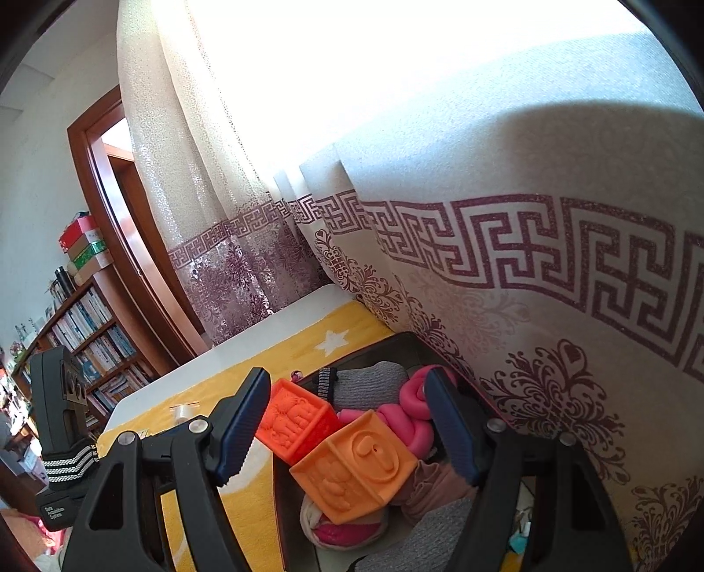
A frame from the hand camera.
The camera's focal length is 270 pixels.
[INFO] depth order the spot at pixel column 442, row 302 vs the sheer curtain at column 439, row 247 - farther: the spot at pixel column 442, row 302
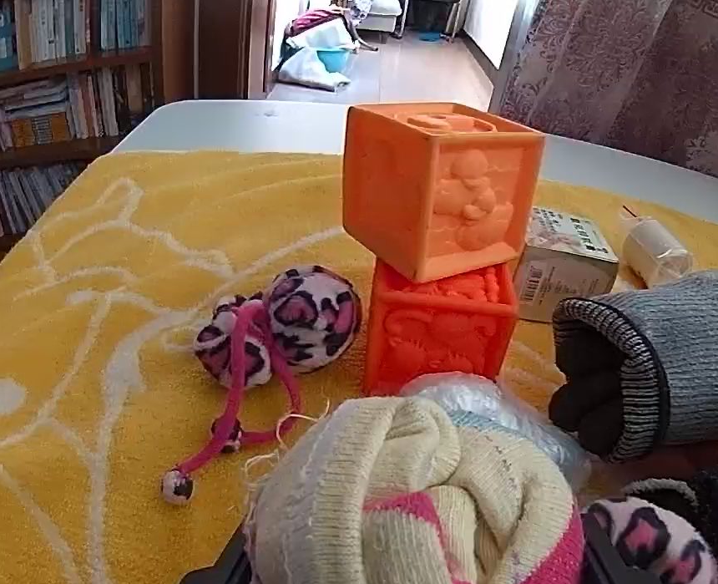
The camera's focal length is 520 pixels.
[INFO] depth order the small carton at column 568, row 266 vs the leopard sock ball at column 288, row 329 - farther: the small carton
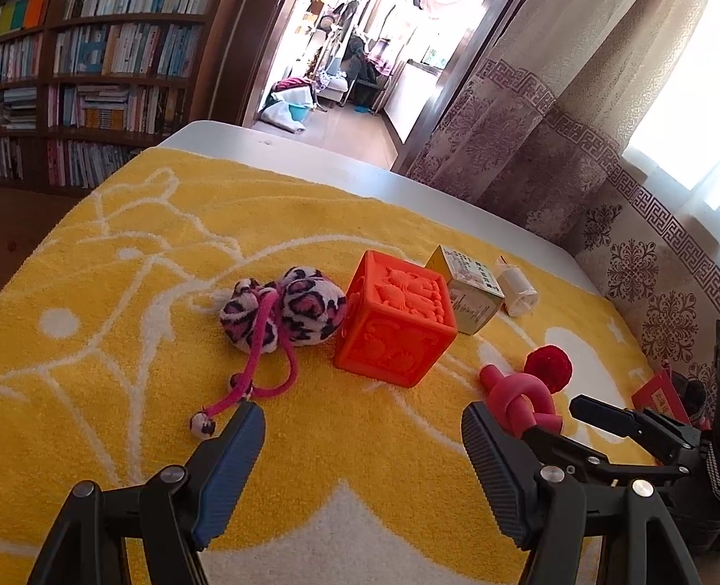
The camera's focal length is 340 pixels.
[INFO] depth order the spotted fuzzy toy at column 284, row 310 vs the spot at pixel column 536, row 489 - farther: the spotted fuzzy toy at column 284, row 310
